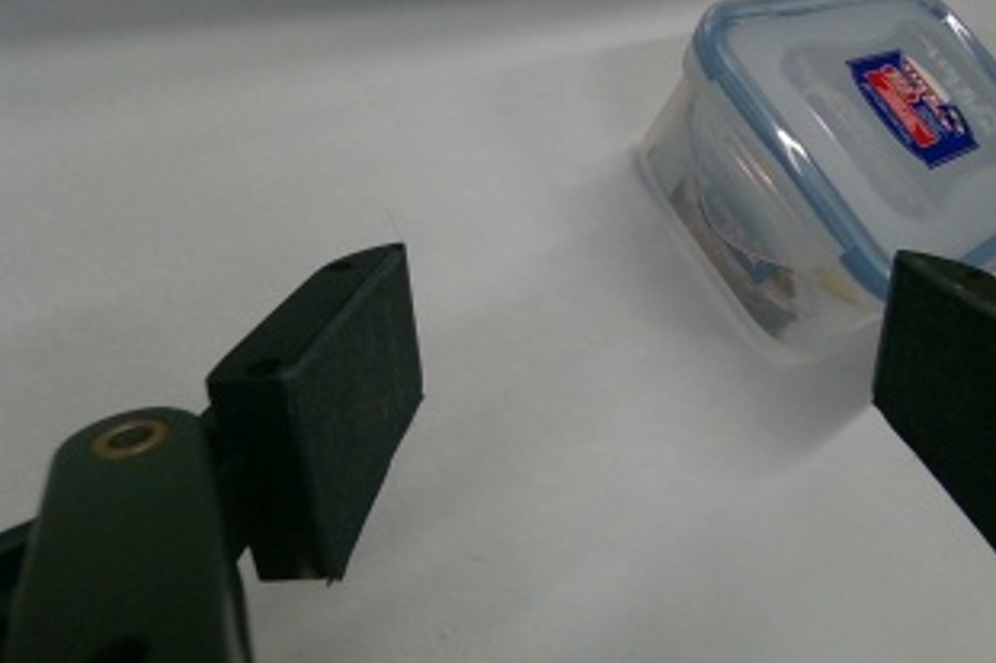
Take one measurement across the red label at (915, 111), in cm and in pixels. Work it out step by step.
Actual size: about 3.6 cm
Edges: (868, 58), (956, 156)
Size in the image = sqrt((956 - 868)^2 + (156 - 58)^2) = 132 px
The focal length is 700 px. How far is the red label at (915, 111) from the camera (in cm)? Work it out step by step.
Depth = focal length * actual size / size in the image = 700 * 3.6 / 132 = 19.1 cm
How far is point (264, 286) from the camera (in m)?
0.146
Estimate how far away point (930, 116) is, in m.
0.191
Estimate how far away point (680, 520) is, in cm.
16.1
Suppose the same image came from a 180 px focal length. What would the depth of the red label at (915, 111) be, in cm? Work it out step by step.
Depth = focal length * actual size / size in the image = 180 * 3.6 / 132 = 4.9 cm
